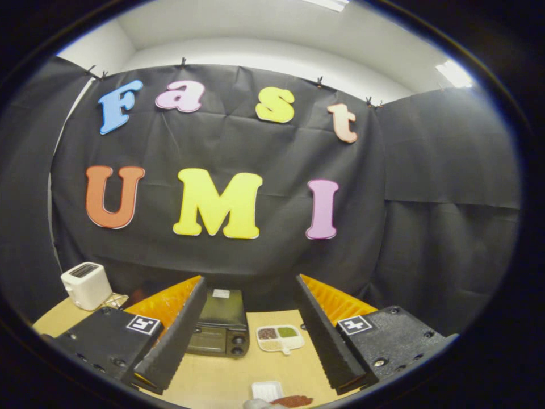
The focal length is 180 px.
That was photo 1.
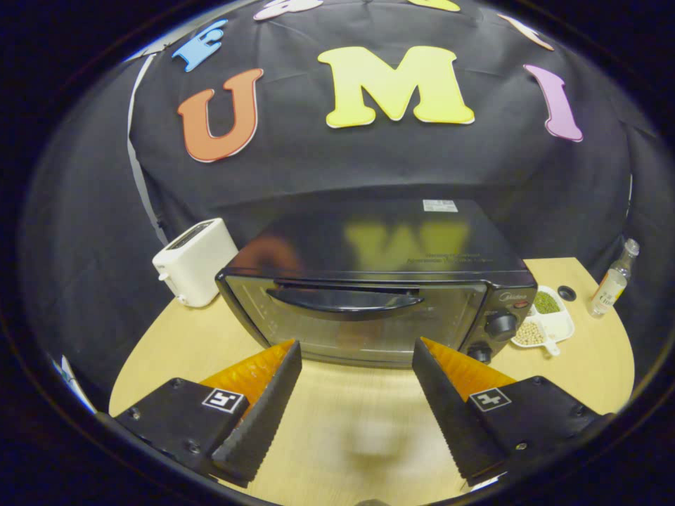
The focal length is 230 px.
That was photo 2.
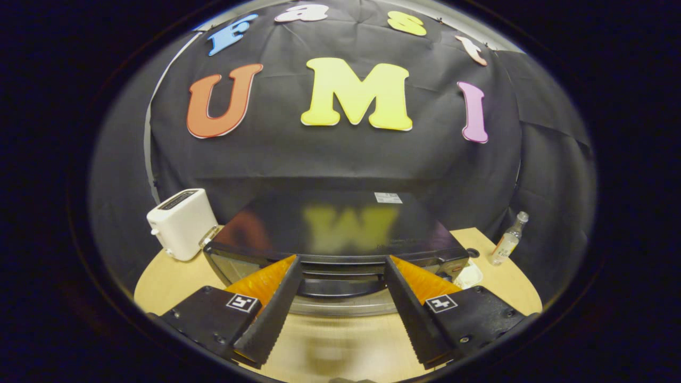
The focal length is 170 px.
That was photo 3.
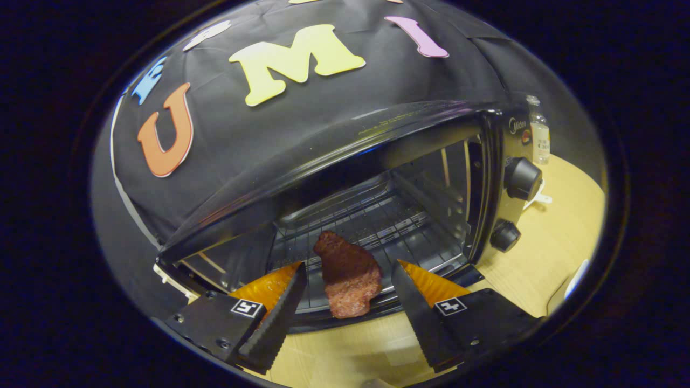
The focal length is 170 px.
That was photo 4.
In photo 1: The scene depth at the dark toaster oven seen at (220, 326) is thirty-two centimetres.
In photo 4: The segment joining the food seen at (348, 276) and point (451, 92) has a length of seventy centimetres.
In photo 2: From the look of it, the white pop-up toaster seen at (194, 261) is forty-three centimetres from the camera.
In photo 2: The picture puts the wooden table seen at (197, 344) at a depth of thirty-seven centimetres.
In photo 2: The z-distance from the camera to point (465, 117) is thirty-eight centimetres.
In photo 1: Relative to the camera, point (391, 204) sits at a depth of eighty-five centimetres.
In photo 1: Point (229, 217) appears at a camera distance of seventy-one centimetres.
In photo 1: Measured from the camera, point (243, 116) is seventy-two centimetres away.
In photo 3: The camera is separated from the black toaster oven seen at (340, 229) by twenty-one centimetres.
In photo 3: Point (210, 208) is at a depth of forty-one centimetres.
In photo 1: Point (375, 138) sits ninety-one centimetres from the camera.
